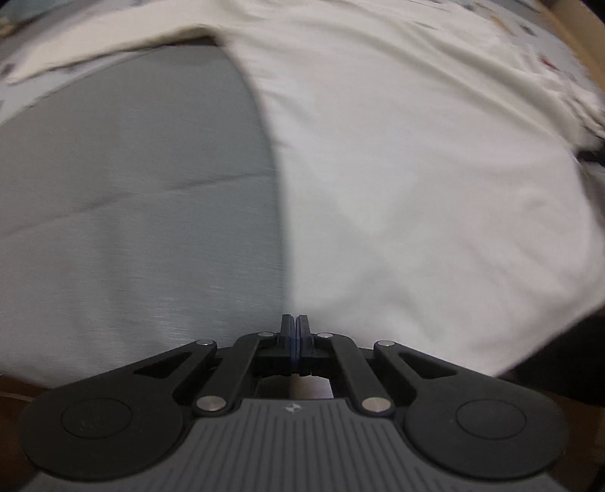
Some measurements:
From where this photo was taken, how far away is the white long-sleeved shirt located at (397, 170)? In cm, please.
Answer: 21.1 cm
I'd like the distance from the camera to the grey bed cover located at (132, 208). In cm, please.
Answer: 19.6 cm
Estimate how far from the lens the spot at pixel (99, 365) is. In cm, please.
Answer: 16.7 cm
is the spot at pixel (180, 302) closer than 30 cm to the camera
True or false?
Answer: true
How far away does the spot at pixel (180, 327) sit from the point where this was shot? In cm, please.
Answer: 17.8 cm
